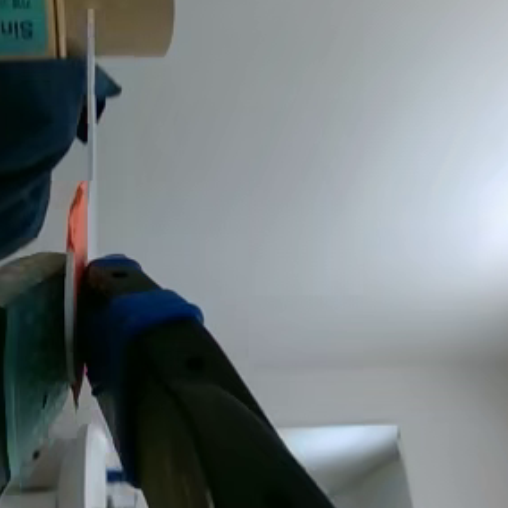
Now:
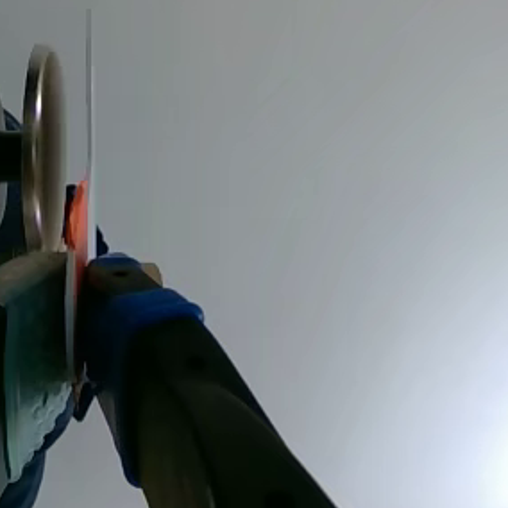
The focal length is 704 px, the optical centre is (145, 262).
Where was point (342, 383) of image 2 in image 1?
[358, 109]
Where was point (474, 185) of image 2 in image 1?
out of view
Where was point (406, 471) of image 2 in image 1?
[414, 198]
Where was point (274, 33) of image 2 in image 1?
out of view
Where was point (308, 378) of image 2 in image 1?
[323, 103]
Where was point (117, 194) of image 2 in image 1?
out of view
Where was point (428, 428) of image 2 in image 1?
[441, 155]
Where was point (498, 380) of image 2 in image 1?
out of view
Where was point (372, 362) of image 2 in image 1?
[393, 85]
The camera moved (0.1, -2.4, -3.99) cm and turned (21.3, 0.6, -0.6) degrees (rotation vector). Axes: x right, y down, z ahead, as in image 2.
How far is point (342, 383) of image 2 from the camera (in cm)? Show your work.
Match in image 1: (358, 109)
Lens distortion: small
With the camera's turn undone = (358, 109) rotated by (-21.3, -0.6, 0.6) degrees = (348, 376)
Disparity in y = 376 - 383 = -7 px, too small to triangulate
Estimated depth ≈ 138.8 cm
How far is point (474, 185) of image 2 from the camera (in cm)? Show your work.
Match in image 1: out of view, so can't triangulate
Estimated depth ≈ 109.3 cm
